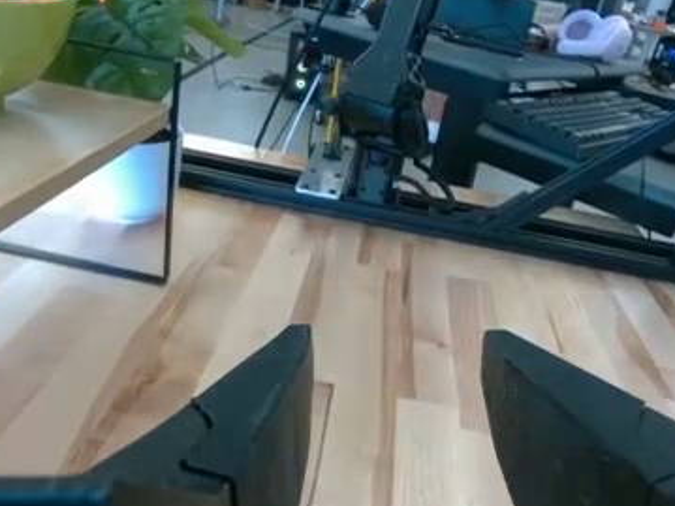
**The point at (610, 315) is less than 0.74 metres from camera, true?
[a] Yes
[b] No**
[a] Yes

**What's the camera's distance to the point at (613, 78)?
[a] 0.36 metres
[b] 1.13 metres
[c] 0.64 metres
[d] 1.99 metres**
[b] 1.13 metres

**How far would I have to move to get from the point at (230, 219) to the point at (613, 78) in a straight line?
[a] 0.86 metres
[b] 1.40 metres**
[a] 0.86 metres

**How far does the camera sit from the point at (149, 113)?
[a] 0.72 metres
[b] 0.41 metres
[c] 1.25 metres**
[b] 0.41 metres

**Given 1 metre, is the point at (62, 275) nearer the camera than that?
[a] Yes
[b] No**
[a] Yes

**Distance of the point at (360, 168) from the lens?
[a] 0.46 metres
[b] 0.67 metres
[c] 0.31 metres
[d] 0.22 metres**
[b] 0.67 metres

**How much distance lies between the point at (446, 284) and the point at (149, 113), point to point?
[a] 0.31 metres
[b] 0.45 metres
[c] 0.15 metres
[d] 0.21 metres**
[a] 0.31 metres

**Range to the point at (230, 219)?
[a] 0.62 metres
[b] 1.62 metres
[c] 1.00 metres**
[a] 0.62 metres

